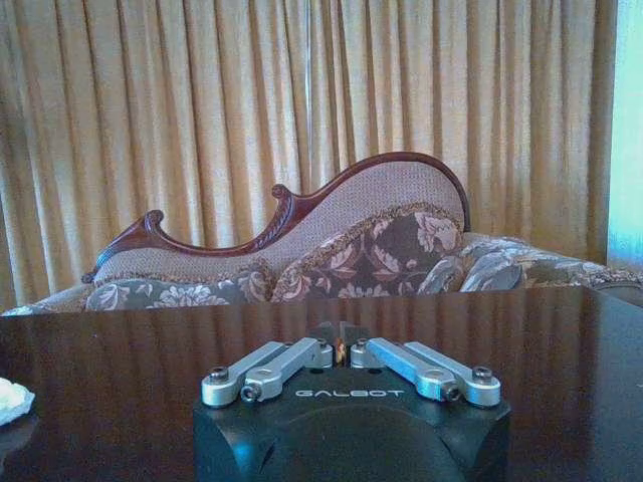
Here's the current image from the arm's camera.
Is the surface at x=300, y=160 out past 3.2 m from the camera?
nope

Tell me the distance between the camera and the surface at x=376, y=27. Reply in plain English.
Roughly 2.1 m from the viewpoint.

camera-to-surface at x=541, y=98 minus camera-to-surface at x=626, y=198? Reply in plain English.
It's 0.4 m deeper.

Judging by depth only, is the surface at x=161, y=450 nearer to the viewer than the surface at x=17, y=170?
yep

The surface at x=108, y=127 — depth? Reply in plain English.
Its depth is about 2.2 m.

